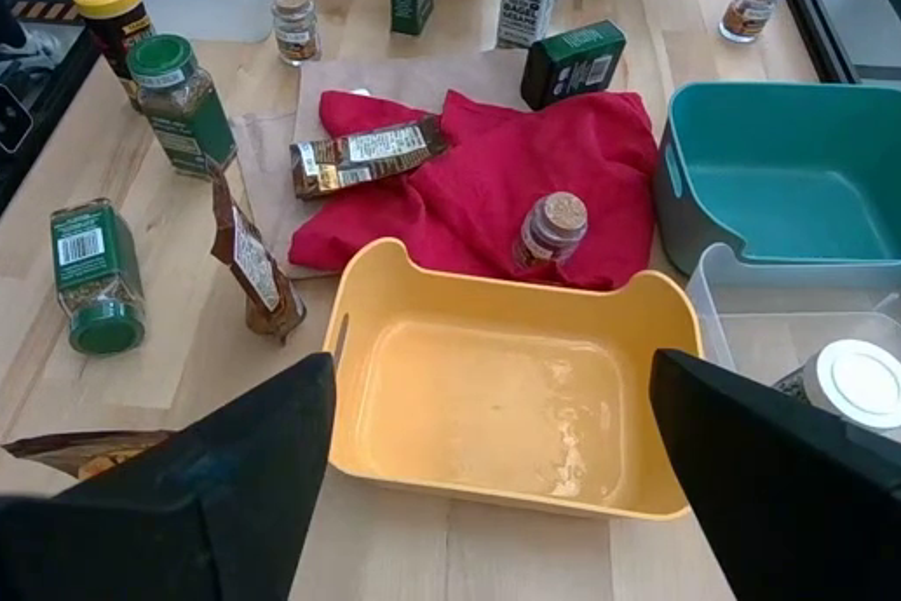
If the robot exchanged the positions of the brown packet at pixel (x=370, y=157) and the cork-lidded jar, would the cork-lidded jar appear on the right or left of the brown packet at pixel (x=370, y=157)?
Left

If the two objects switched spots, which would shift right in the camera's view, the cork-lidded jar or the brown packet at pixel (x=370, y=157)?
The brown packet

